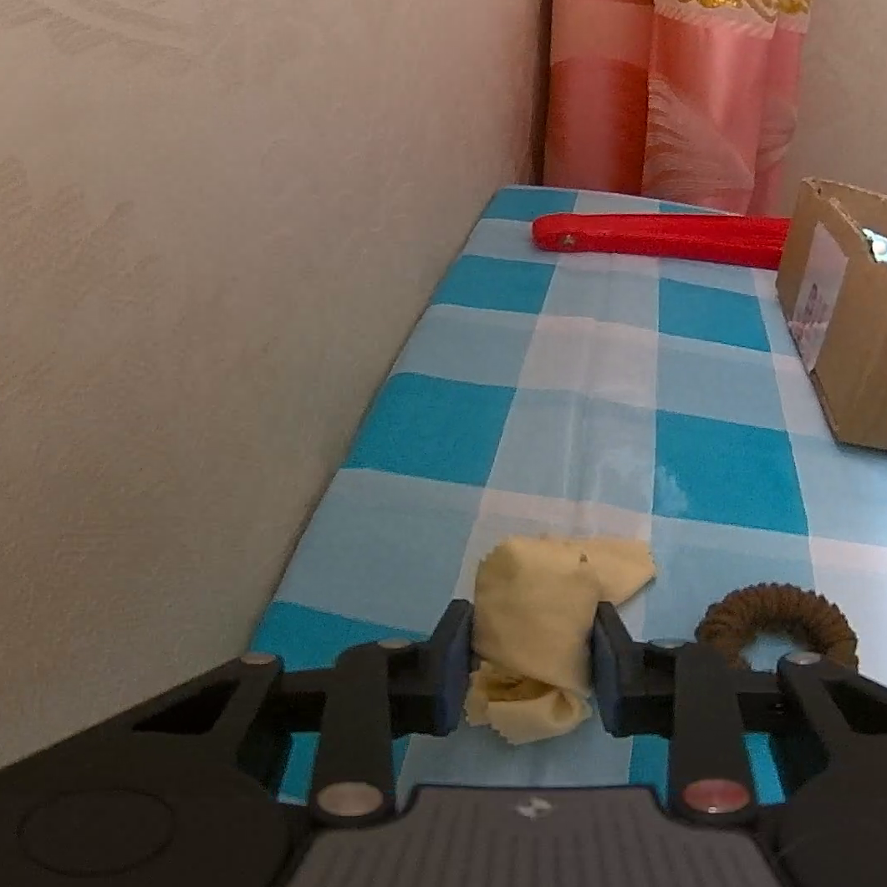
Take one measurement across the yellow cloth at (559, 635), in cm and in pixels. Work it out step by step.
Real size: about 4.5 cm
Edge pixels: (552, 738), (567, 538)
Size in the image = sqrt((567 - 552)^2 + (738 - 538)^2) = 201 px
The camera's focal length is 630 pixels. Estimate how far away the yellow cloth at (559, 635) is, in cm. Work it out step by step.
Distance = focal length * real size / size in the image = 630 * 4.5 / 201 = 14.1 cm
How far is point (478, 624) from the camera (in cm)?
13.3
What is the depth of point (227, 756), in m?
0.06
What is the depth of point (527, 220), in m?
0.37
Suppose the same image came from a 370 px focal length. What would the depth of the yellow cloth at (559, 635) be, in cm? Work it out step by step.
Distance = focal length * real size / size in the image = 370 * 4.5 / 201 = 8.3 cm
